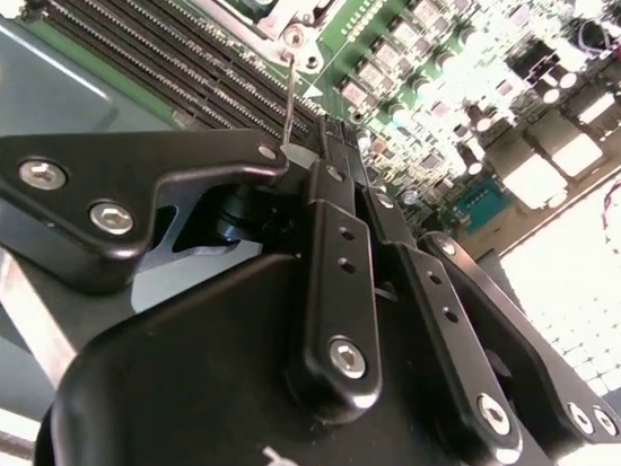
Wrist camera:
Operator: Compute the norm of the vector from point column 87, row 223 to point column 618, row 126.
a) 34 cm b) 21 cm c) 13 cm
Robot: b) 21 cm
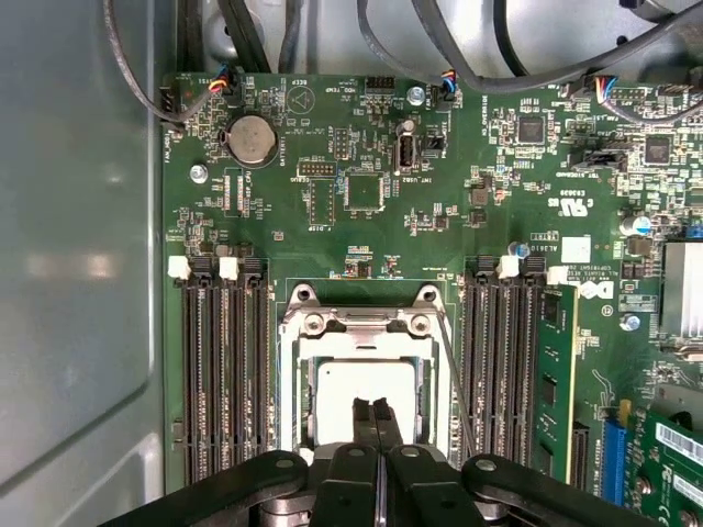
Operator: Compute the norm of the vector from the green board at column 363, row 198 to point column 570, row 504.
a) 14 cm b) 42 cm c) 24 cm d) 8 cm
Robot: a) 14 cm
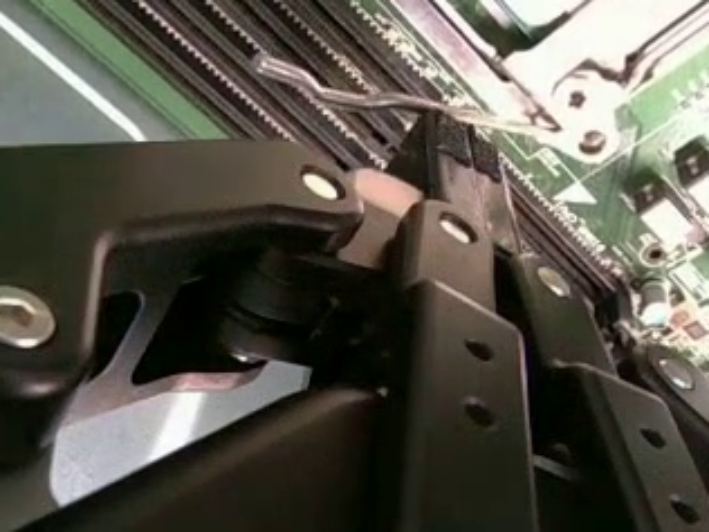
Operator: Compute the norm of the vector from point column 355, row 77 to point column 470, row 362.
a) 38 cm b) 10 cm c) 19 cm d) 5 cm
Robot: b) 10 cm
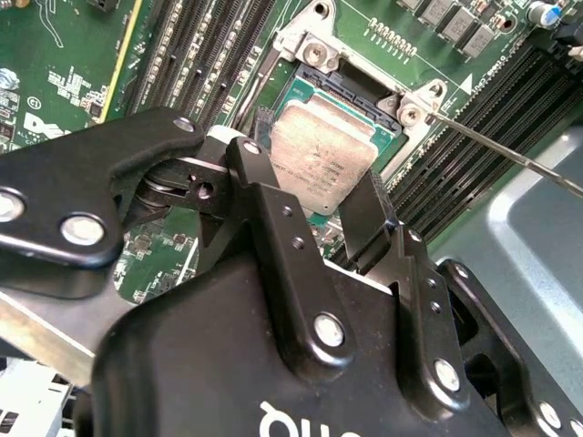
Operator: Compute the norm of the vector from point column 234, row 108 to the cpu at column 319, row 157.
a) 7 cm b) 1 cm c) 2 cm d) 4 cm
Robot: d) 4 cm
